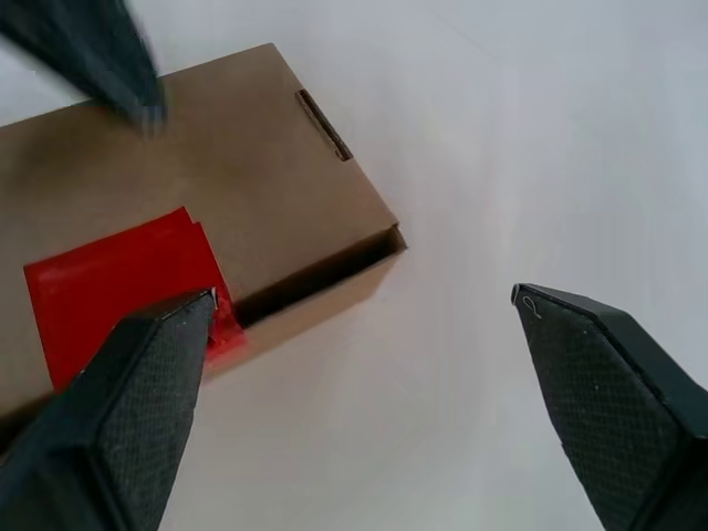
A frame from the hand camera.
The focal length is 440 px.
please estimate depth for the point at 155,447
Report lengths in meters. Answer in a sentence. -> In this image, the depth of the point at 155,447 is roughly 0.068 metres.
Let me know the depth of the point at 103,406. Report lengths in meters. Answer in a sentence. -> The distance between the lens and the point at 103,406 is 0.058 metres.
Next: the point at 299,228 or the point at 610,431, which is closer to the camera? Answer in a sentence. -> Of the point at 299,228 and the point at 610,431, the lower depth value goes to the point at 610,431.
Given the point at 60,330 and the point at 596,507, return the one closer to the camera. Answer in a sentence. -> Of the point at 60,330 and the point at 596,507, the camera is closer to the point at 596,507.
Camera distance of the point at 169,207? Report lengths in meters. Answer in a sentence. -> The point at 169,207 is at a depth of 0.127 metres.
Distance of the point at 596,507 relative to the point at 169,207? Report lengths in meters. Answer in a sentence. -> The estimated distance from the point at 596,507 to the point at 169,207 is 0.123 metres.
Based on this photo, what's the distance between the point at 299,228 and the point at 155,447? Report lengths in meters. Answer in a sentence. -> The actual distance between the point at 299,228 and the point at 155,447 is close to 0.075 metres.
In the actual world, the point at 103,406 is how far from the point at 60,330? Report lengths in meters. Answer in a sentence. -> A string stretched from the point at 103,406 to the point at 60,330 would measure 0.064 metres.
